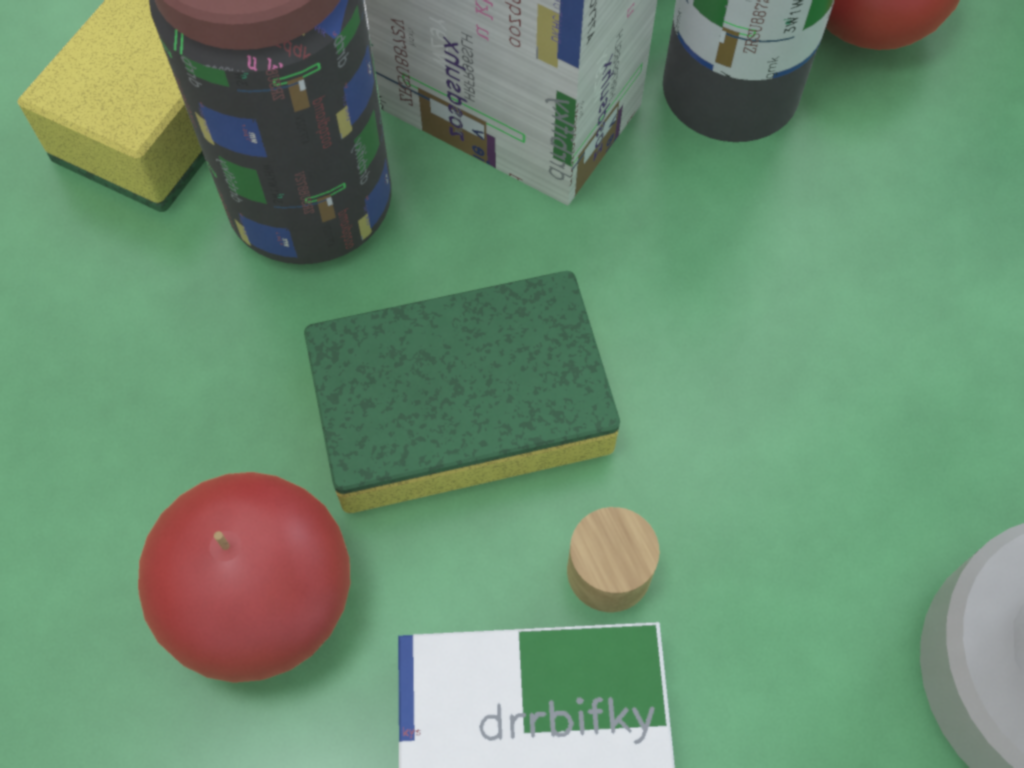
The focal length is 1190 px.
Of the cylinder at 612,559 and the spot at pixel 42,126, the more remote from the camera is the spot at pixel 42,126.
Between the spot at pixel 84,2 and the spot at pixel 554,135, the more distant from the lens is the spot at pixel 84,2.
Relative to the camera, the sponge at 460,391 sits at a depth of 16.7 inches.
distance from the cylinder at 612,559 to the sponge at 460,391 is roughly 3.2 inches
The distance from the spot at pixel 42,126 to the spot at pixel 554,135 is 8.0 inches.
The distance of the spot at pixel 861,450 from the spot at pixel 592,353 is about 4.3 inches.
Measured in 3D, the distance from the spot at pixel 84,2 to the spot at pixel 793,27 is 12.4 inches.
